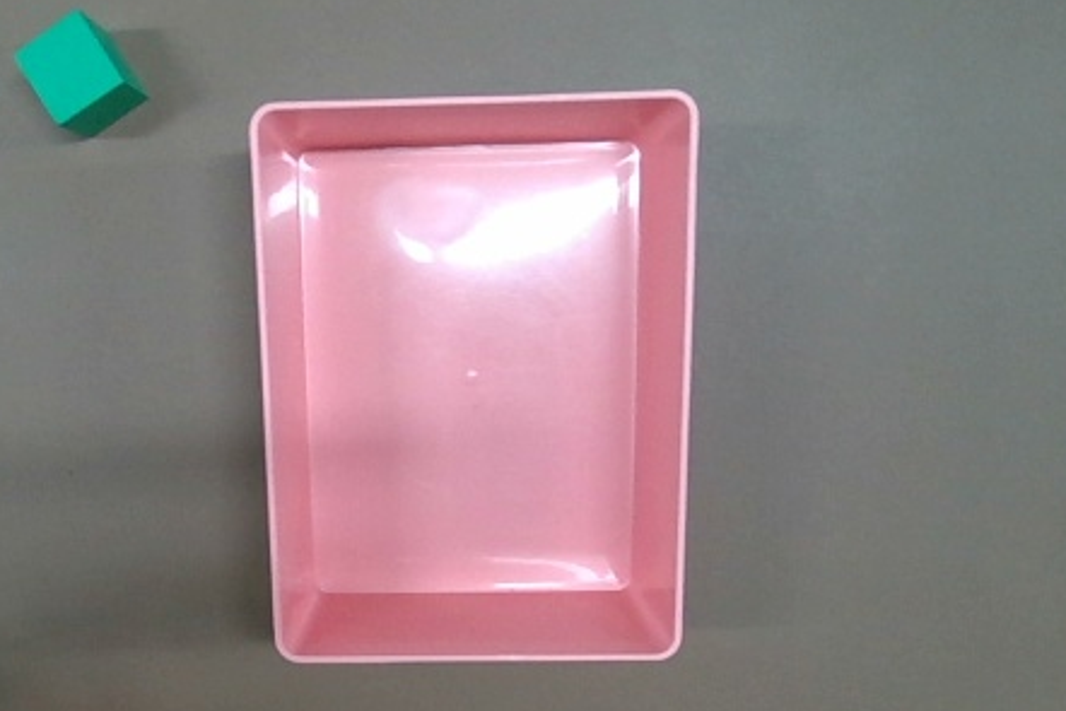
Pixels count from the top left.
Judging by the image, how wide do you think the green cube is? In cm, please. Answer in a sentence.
It measures about 5.5 cm.
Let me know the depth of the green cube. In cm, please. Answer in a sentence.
The camera is 55.0 cm from the green cube.
